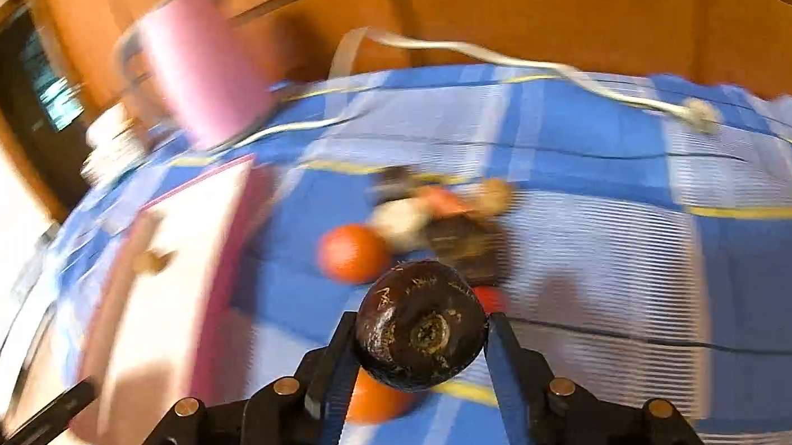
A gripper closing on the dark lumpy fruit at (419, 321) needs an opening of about 4 centimeters.
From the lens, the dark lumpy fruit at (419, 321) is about 10 centimeters away.
